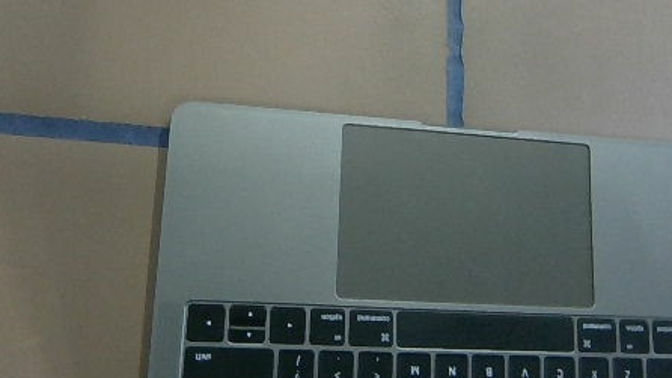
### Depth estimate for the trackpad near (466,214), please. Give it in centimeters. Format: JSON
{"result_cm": 35.7}

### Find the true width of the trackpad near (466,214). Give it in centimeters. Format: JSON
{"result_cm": 8.5}

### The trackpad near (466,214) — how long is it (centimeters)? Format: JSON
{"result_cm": 13.6}

